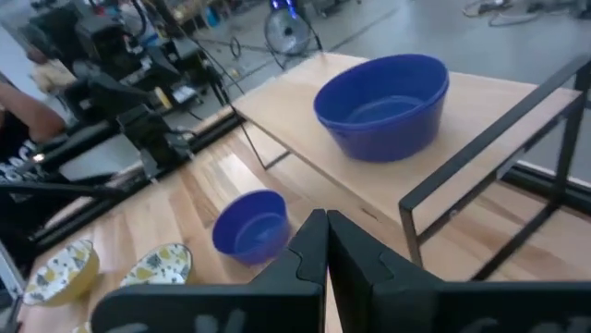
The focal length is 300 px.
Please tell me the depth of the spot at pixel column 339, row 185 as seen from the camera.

Approximately 279 mm

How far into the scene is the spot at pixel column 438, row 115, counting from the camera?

Approximately 249 mm

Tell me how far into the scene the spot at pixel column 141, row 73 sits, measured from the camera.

Approximately 461 mm

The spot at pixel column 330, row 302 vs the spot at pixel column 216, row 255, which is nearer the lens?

The spot at pixel column 330, row 302

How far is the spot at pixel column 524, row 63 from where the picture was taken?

Approximately 2120 mm

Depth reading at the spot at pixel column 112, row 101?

Approximately 426 mm

